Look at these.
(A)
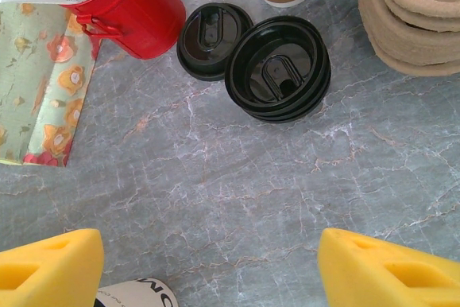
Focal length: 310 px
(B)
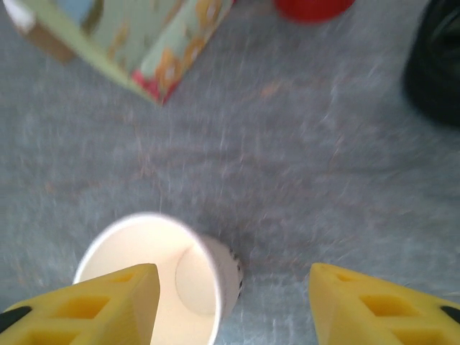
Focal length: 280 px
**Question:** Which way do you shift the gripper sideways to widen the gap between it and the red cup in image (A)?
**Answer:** right

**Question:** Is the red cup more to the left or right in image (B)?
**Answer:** right

